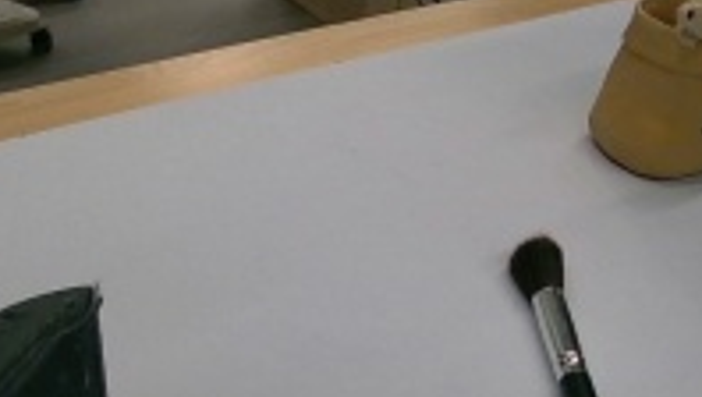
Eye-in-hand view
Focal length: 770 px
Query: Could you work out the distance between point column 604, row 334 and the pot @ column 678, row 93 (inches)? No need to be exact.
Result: 6 inches
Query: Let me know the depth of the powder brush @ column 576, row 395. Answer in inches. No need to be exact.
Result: 11 inches
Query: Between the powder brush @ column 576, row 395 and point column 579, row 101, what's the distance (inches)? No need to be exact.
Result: 10 inches
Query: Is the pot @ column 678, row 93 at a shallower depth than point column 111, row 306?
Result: no
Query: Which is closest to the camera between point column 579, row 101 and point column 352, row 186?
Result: point column 352, row 186
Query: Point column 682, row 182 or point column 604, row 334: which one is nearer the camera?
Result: point column 604, row 334
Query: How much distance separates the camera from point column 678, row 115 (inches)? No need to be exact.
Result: 15 inches
